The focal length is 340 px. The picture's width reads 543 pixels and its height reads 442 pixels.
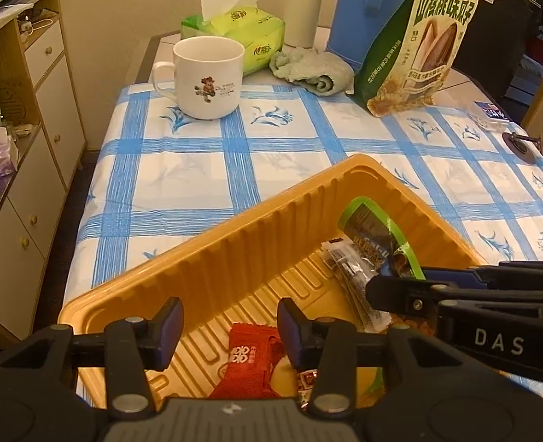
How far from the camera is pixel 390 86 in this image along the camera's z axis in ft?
1.425

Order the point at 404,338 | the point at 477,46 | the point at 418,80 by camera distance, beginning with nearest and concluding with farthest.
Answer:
1. the point at 404,338
2. the point at 418,80
3. the point at 477,46

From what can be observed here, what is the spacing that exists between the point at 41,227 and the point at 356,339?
104.3 cm

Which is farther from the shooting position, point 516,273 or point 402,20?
point 402,20

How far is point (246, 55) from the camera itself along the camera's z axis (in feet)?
1.471

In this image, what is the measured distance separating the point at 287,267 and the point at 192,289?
0.091 meters

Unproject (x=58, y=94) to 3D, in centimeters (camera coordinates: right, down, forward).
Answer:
(-70.0, -42.8, 93.3)

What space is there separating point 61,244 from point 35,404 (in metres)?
1.206

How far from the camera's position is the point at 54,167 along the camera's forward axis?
948 millimetres

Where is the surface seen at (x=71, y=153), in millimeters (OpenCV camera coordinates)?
(-733, -252, 1100)

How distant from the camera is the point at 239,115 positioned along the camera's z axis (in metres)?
0.417

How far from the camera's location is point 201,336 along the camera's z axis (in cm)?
23.5

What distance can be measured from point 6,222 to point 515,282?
3.047 feet

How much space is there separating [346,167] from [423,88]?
12.47 inches

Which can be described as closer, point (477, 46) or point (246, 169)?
point (246, 169)

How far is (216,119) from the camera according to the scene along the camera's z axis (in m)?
0.405

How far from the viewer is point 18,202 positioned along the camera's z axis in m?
0.712

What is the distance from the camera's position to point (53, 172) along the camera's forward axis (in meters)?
0.939

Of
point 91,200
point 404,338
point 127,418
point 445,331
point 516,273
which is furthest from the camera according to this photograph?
point 91,200

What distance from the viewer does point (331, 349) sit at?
8.3 cm

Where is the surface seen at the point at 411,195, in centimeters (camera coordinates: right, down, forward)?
(11.9, -2.1, 27.3)

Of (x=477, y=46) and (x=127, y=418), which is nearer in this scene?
(x=127, y=418)

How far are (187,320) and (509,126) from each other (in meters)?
0.709
